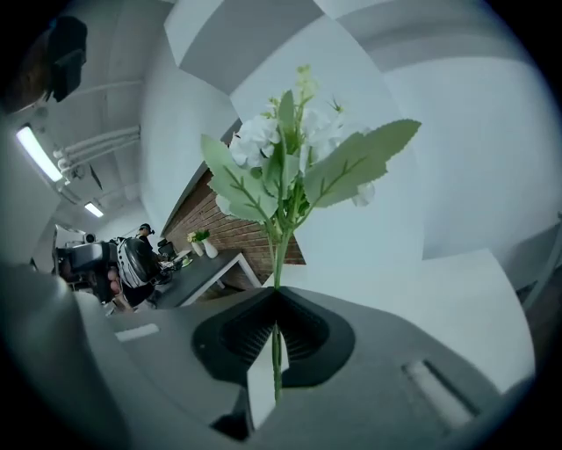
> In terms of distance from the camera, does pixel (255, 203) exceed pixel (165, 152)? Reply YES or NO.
NO
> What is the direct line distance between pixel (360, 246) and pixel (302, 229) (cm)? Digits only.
20.7
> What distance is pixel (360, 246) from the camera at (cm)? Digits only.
38.5
